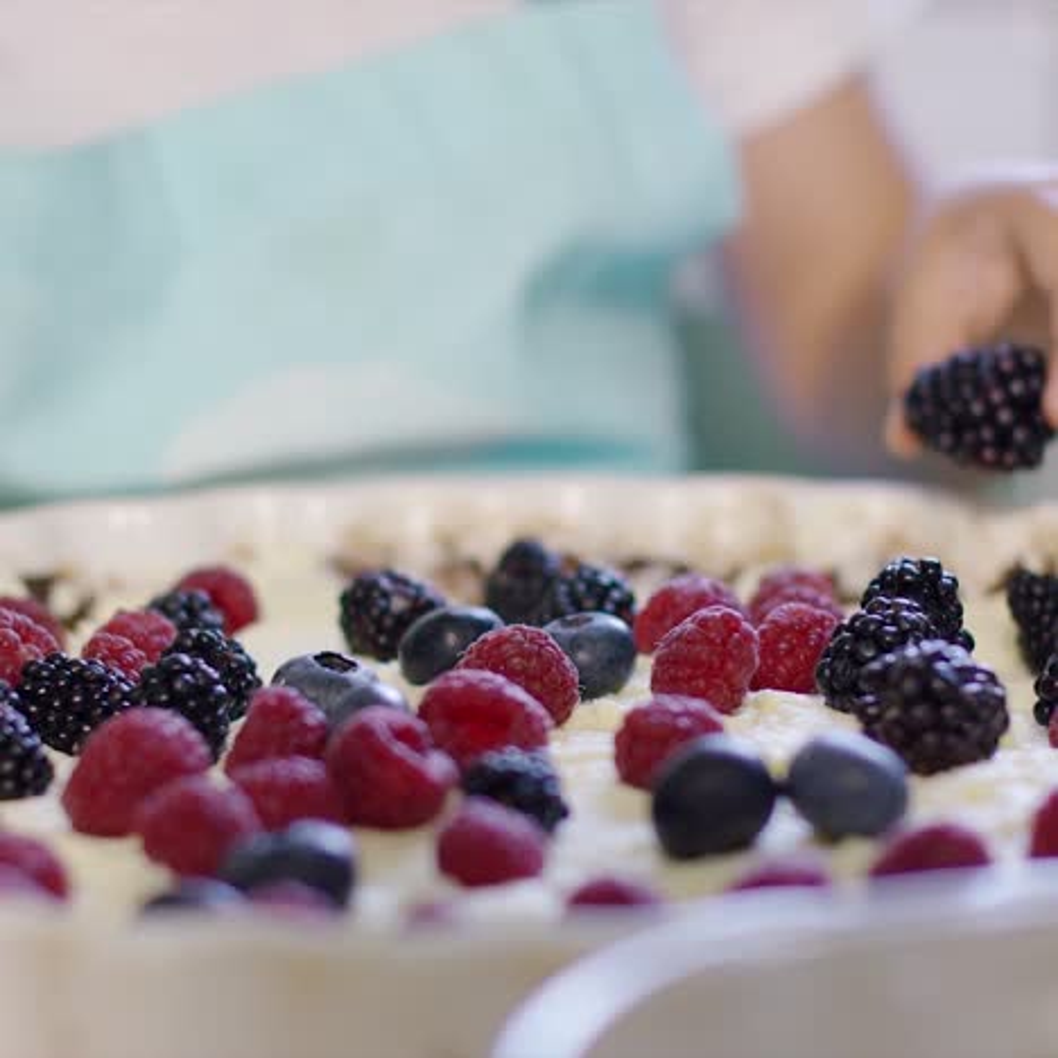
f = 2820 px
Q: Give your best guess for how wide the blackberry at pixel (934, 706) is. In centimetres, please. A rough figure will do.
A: 2 cm
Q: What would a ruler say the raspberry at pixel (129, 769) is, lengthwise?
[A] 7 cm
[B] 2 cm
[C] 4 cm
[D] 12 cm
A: [B]
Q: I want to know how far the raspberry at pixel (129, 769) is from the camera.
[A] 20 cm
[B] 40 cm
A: [B]
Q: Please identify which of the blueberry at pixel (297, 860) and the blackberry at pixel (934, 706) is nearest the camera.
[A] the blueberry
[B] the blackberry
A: [A]
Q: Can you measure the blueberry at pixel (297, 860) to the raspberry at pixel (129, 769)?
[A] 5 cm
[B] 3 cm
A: [A]
